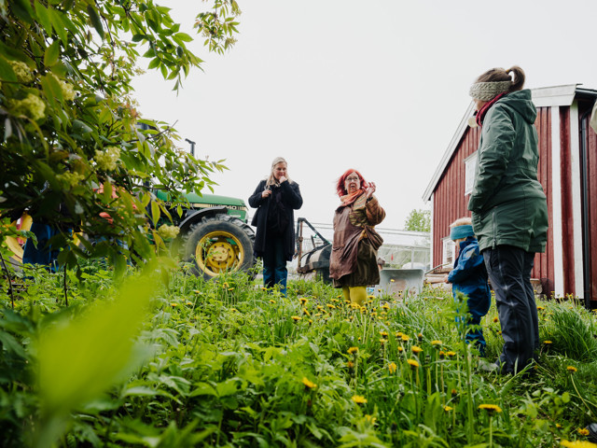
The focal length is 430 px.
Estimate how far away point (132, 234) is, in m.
1.386
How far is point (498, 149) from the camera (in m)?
2.373
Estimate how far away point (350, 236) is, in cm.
353.6
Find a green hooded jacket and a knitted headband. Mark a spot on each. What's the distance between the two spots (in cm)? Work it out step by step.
Green hooded jacket: at (509, 177), depth ≈ 242.7 cm
Knitted headband: at (489, 90), depth ≈ 255.3 cm
Difference across the image ≈ 54.1 cm
Depth difference = 255.3 - 242.7 = 12.6 cm
Straight-line distance = √(difference across the image² + depth difference²) = √(54.1² + 12.6²) = 55.5 cm
